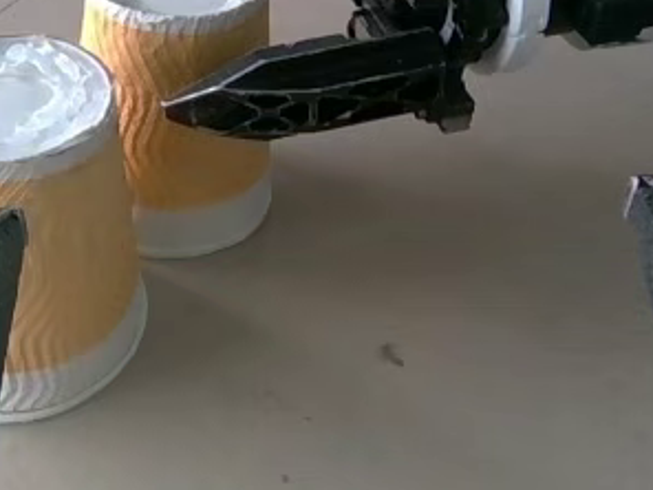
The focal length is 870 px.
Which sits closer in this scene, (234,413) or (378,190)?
(234,413)

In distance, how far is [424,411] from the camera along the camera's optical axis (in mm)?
261

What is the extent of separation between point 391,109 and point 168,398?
0.11m

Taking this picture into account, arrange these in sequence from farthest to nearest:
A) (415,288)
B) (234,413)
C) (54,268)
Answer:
(415,288) > (234,413) > (54,268)

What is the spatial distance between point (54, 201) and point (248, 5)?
3.17 inches

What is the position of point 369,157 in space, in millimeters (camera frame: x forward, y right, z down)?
(334, 16, -33)

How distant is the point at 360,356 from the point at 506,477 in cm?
5.4

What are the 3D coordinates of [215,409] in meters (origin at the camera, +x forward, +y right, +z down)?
(0.250, -0.032, 0.047)

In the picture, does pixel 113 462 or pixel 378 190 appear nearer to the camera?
pixel 113 462

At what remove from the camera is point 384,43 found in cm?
24.4

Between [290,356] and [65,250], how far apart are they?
0.08 m

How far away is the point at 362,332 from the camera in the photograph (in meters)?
0.28

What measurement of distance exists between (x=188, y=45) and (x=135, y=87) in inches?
0.84

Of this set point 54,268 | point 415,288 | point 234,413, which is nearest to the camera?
point 54,268

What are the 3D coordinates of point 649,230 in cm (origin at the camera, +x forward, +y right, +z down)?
(9.8, 3.5, -0.2)

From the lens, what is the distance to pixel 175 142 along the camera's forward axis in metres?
0.26

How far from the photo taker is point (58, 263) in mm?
213

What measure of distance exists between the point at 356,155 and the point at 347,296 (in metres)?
0.07

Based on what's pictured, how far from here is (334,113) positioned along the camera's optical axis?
25.0cm

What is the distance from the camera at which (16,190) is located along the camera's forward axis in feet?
0.65

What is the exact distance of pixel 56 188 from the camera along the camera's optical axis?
0.662 ft

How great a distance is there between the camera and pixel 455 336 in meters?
0.28

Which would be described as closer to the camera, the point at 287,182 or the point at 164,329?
the point at 164,329
